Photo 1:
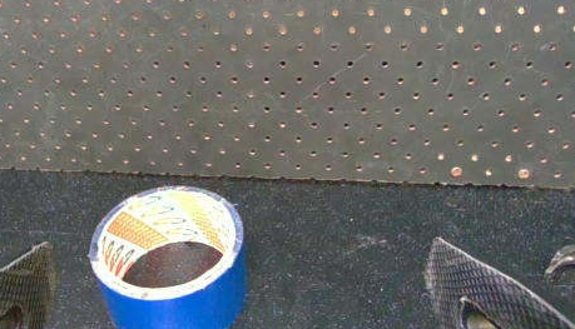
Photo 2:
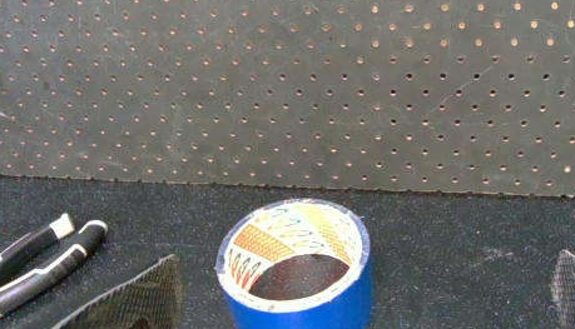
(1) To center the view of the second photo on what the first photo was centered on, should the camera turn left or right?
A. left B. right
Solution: B
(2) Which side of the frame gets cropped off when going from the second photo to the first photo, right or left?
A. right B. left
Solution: B
